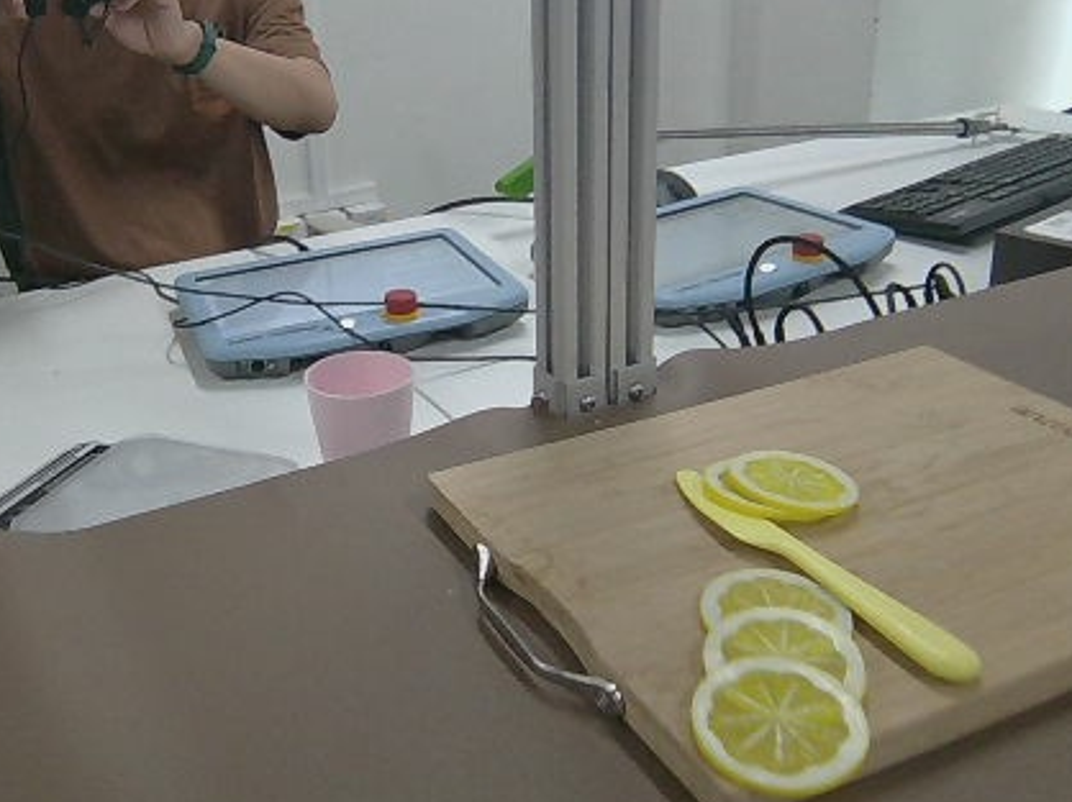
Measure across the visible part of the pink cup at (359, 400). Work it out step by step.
Real span ~ 6.8 cm
Endpoints: (311, 411), (411, 389)
Span in pixels = sqrt((411 - 311)**2 + (411 - 389)**2) = 102 px
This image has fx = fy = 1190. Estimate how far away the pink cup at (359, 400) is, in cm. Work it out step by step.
Depth = focal length * real span / span in pixels = 1190 * 6.8 / 102 = 79.3 cm
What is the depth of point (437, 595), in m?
0.532
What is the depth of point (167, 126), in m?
1.550
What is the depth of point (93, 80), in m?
1.500
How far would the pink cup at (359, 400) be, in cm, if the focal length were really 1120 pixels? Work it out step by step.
Depth = focal length * real span / span in pixels = 1120 * 6.8 / 102 = 74.7 cm
